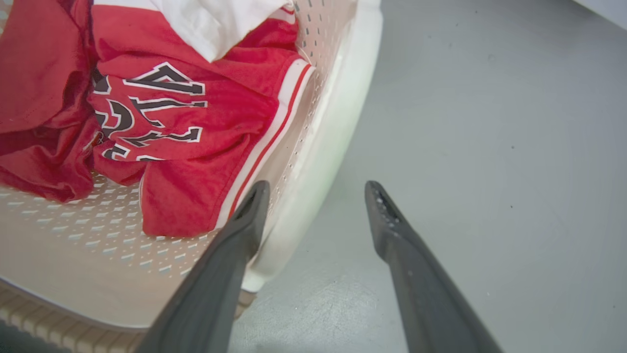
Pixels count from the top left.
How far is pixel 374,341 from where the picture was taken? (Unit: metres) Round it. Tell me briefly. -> From where the picture was taken, pixel 374,341 is about 0.26 metres away.
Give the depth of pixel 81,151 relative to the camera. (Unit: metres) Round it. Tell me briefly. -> Pixel 81,151 lies at roughly 0.21 metres from the camera.
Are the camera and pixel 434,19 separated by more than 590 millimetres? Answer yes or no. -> No.
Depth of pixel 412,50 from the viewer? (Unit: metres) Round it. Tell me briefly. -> The z-distance from the camera to pixel 412,50 is 0.25 metres.
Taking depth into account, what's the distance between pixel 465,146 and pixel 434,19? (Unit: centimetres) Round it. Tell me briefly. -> The distance from pixel 465,146 to pixel 434,19 is 14 centimetres.
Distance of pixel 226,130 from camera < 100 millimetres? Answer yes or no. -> No.
